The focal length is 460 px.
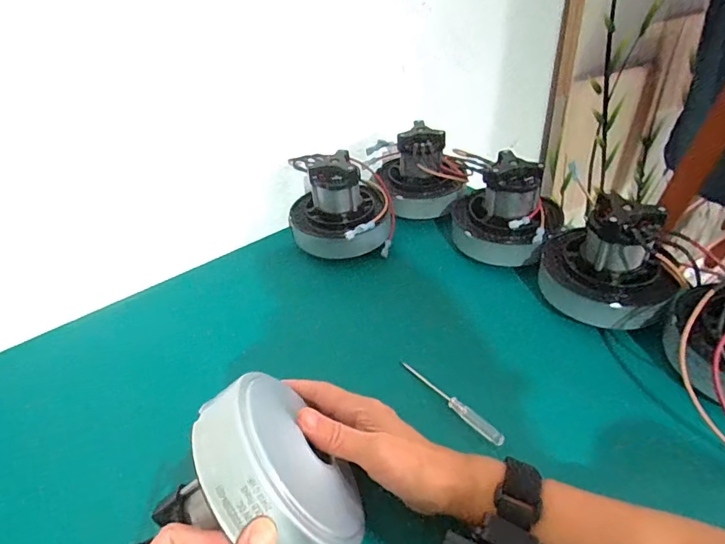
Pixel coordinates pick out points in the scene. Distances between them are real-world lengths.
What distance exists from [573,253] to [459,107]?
432mm

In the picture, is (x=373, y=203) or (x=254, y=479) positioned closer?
(x=254, y=479)

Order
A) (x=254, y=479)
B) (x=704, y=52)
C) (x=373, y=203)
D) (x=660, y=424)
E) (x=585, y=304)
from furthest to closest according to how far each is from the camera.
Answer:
1. (x=704, y=52)
2. (x=373, y=203)
3. (x=585, y=304)
4. (x=660, y=424)
5. (x=254, y=479)

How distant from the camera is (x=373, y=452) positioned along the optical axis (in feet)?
0.96

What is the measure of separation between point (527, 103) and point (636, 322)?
0.59 metres

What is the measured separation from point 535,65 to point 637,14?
196 millimetres

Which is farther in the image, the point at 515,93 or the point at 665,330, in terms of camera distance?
the point at 515,93

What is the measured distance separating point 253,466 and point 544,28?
86.8 centimetres

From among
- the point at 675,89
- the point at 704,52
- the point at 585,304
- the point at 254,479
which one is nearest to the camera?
the point at 254,479

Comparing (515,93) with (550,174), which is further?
(550,174)

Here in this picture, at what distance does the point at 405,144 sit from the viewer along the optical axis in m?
0.60

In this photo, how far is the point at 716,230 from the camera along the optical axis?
1707mm

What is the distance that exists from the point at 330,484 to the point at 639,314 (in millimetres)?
347

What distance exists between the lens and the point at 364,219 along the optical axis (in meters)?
0.57

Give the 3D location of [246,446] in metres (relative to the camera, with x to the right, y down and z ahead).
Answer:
(-0.062, 0.094, 0.249)

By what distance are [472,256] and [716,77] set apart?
63.4 centimetres

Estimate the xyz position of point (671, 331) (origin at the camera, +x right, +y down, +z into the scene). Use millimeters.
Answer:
(280, 54, 420)

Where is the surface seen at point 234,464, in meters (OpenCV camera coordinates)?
(-0.068, 0.103, 0.246)

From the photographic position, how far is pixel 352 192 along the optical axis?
1.871ft

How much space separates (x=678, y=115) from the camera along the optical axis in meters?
0.96

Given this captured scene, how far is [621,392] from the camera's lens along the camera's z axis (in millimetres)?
421

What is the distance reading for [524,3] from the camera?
76.1 cm

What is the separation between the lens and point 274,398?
11.92 inches
